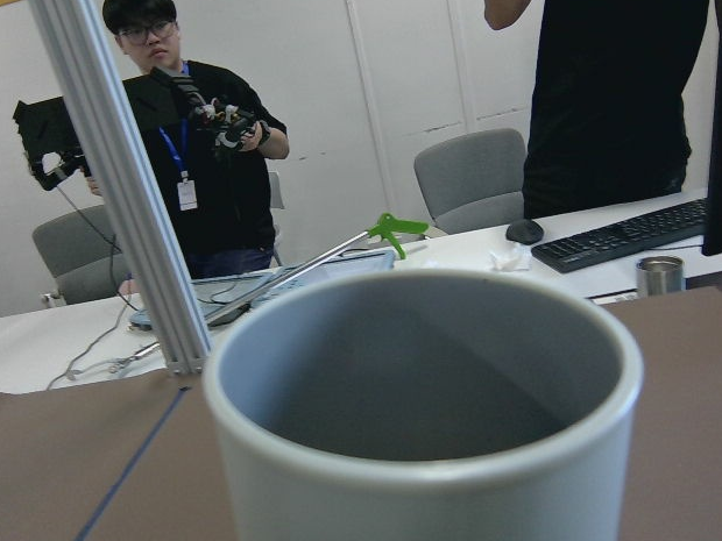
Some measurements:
Q1. Figure out whether the point at [340, 330] or the point at [389, 59] is nearer the camera.
A1. The point at [340, 330].

Q2. Camera distance of the point at [585, 317]?
A2. 0.13 m.

Q3. Report the point-to-point distance between the point at [620, 478] and the point at [599, 214].
A3. 1.26 m.

Q4. Would you say the point at [620, 478] sits under 0.04 m away from the camera?
A4. No.

Q5. Can you estimate how far the point at [468, 27] is from the point at [431, 257]?
A5. 1.48 m.

